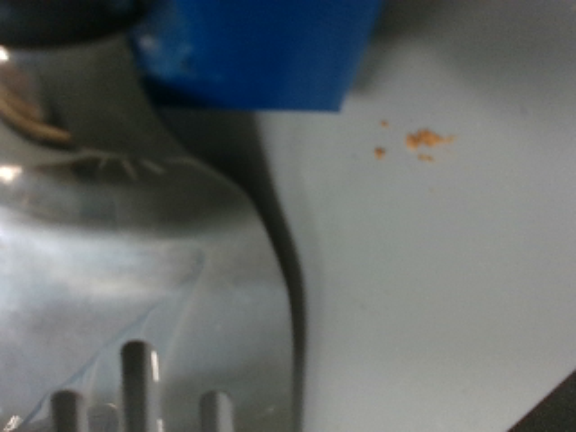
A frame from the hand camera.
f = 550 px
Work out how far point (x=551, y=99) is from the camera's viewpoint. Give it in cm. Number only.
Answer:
7.1
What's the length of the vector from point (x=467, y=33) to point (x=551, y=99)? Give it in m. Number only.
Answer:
0.014
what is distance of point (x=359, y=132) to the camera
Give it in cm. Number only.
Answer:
7.2
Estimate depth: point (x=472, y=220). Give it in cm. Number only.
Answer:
7.6
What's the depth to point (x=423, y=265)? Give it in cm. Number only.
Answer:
7.8
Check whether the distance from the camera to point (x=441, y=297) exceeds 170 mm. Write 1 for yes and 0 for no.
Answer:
0
